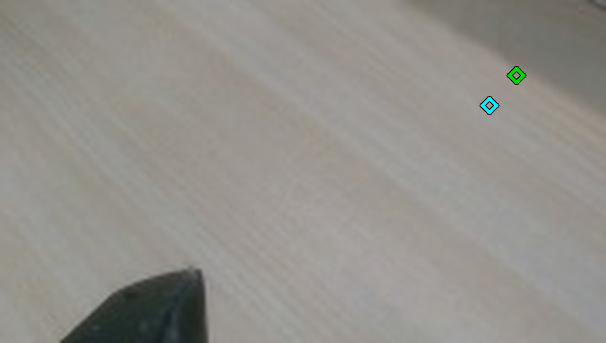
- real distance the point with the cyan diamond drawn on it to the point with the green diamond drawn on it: 14 millimeters
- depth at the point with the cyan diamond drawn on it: 205 millimeters
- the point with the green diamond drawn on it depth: 210 millimeters
